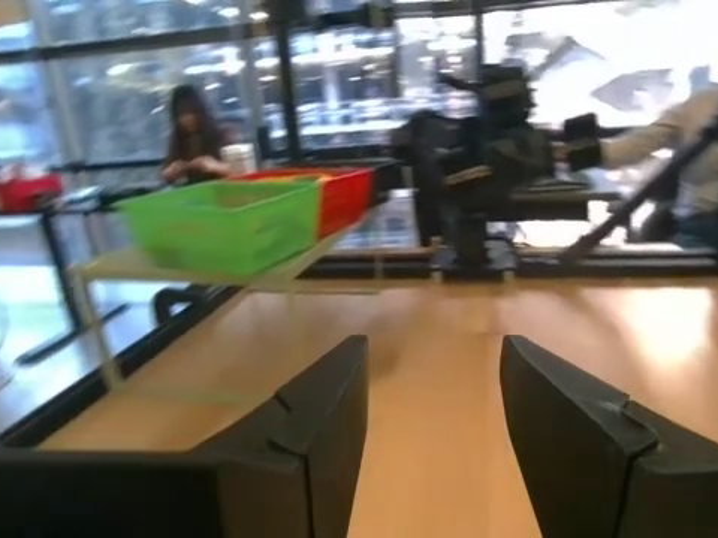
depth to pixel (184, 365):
55.8 cm
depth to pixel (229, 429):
6.5 cm
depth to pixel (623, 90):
281.3 cm
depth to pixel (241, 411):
45.6 cm
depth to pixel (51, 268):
284.0 cm
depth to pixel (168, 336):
61.6 cm
